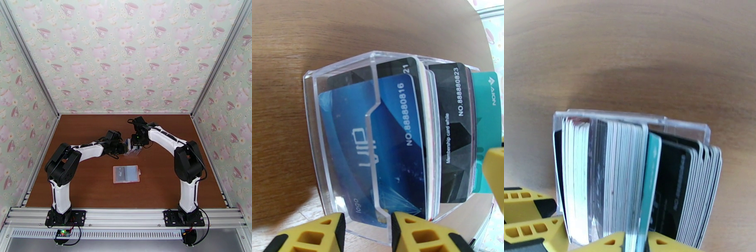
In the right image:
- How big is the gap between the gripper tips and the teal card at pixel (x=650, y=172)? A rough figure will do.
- Distance is 3 cm.
